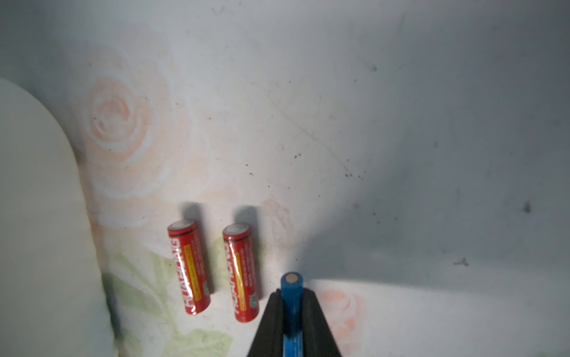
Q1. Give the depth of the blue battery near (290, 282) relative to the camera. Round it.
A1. 9 centimeters.

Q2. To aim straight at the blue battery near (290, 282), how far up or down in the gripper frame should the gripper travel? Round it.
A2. Up: 1 centimeter.

